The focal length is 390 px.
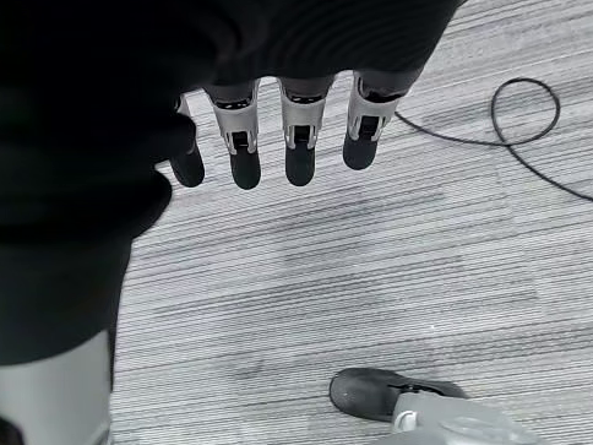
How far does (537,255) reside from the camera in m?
0.588

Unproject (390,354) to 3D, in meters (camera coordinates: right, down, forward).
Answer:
(0.140, 0.200, 0.603)

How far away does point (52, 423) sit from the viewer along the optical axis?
0.064 meters

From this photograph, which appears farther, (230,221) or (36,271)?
(230,221)

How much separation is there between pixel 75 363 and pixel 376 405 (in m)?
0.582

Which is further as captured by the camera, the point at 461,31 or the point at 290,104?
the point at 461,31

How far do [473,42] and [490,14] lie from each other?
56 mm

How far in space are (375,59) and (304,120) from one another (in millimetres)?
67

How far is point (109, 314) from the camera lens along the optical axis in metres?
0.063

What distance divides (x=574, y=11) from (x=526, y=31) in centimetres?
7.4

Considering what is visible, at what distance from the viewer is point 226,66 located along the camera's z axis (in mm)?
74

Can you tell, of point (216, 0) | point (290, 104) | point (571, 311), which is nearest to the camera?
point (216, 0)

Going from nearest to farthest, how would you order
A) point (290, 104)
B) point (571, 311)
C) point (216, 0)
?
point (216, 0) → point (290, 104) → point (571, 311)

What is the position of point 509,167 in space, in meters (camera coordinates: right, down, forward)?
(0.319, -0.084, 0.612)

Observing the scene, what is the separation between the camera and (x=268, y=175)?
2.198 ft

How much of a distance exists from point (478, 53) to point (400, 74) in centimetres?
67.6

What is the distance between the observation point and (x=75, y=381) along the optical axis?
63 millimetres

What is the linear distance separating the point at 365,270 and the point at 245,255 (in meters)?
0.201

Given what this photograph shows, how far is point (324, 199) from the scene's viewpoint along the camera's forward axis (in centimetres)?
64.6

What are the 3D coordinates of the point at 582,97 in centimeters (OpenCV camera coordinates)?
(43.3, -19.1, 62.1)

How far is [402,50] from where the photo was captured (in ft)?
0.257

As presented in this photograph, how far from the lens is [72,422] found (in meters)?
0.067
